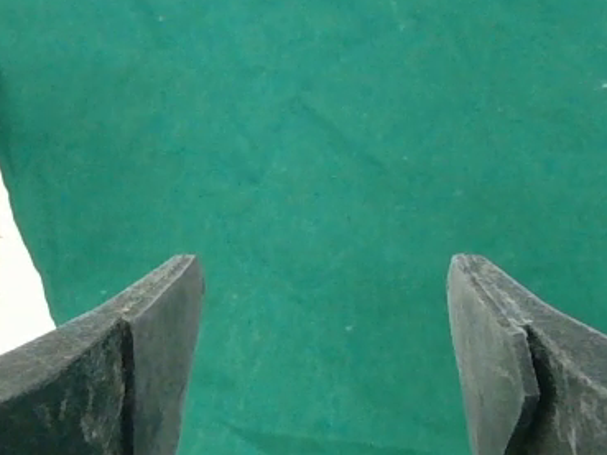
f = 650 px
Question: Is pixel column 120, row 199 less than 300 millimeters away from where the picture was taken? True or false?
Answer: false

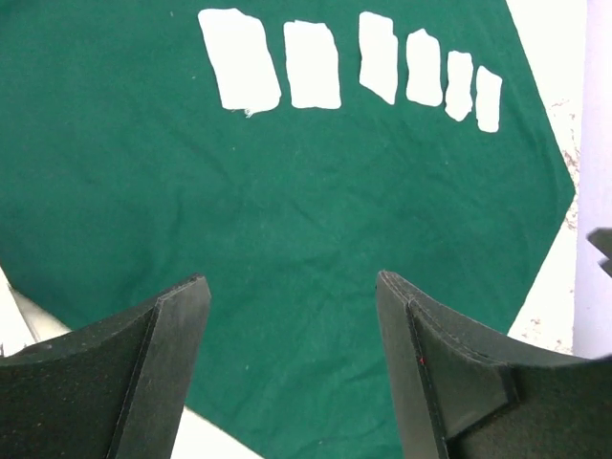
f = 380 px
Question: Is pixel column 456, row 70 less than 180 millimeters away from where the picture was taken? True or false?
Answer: false

